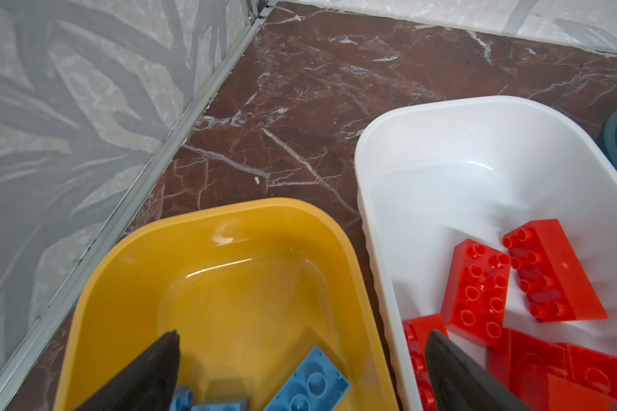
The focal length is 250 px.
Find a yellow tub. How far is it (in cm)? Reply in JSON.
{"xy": [245, 275], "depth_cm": 20.5}
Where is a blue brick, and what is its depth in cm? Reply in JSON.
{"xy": [312, 393], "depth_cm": 16.0}
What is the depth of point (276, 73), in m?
0.32
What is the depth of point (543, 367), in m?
0.15
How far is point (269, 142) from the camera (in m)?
0.27
